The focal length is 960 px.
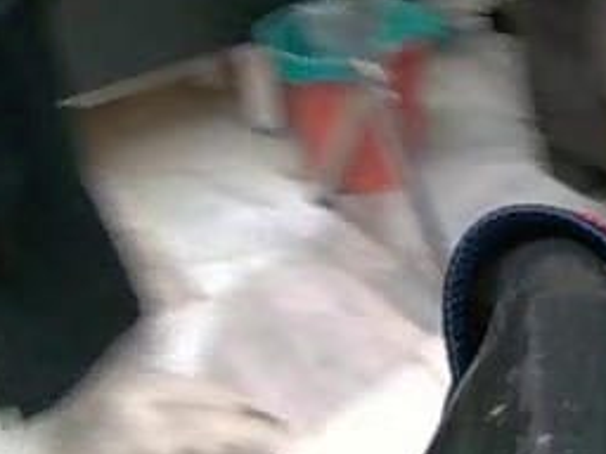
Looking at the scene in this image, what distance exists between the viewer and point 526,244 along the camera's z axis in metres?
0.08

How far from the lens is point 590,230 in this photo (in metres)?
0.08

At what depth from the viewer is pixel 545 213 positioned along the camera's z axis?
94 millimetres

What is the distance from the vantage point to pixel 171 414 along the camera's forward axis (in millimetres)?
1213

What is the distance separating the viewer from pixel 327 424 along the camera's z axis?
1.15m
